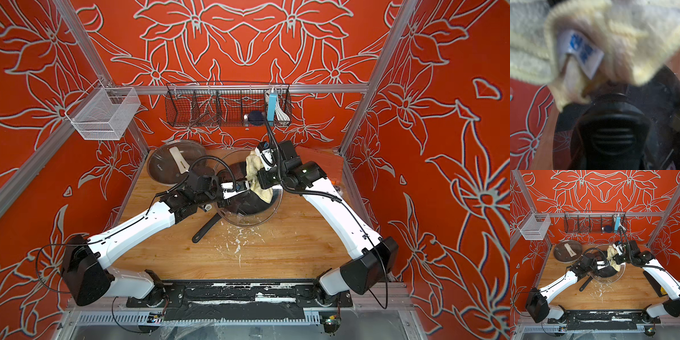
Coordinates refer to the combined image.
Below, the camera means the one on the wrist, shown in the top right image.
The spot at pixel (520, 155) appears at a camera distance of 0.532 meters.
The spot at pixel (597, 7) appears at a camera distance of 0.060 meters.
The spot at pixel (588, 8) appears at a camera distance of 0.061 meters.
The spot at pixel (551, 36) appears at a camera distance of 0.070 meters.
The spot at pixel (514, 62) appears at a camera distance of 0.077 meters.
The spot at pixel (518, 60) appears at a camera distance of 0.077 meters.
